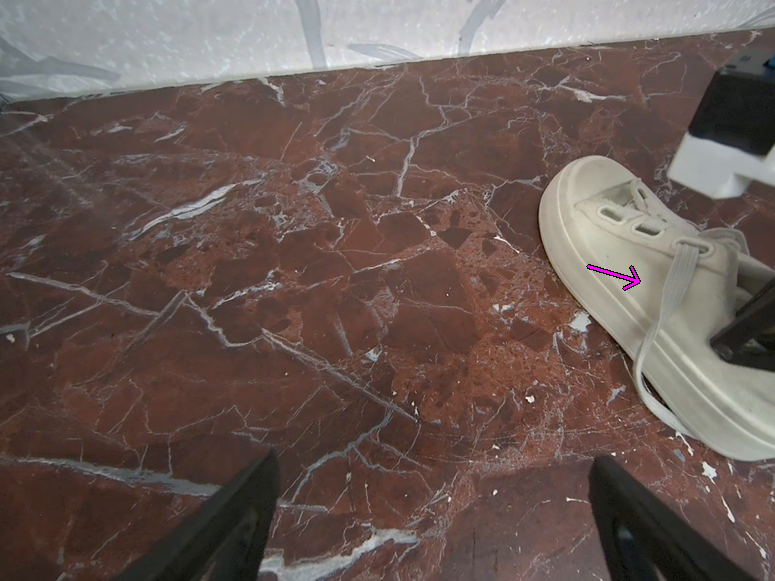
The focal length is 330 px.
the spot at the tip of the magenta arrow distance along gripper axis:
148 millimeters
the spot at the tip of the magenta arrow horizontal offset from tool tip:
Right by 150 millimeters
